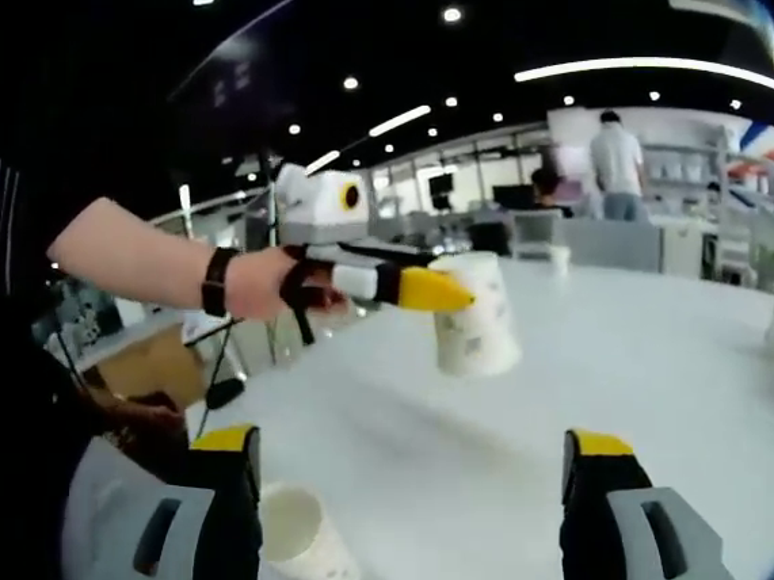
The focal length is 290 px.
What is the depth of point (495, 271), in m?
0.197
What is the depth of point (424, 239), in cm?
540.4
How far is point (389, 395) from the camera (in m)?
0.439
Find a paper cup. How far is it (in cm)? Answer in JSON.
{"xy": [477, 344], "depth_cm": 20.6}
